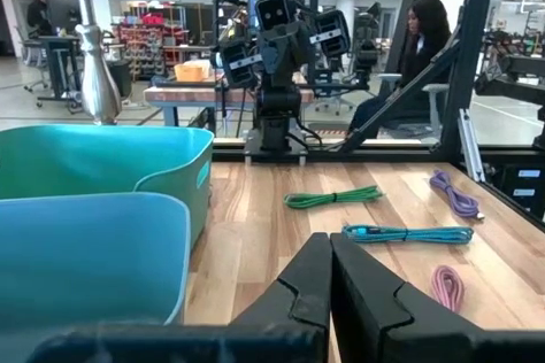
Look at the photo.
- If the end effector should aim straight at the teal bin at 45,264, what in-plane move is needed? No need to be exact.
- 0.21 meters left, 0.10 meters down
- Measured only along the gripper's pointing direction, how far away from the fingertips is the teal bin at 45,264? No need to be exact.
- around 0.16 meters
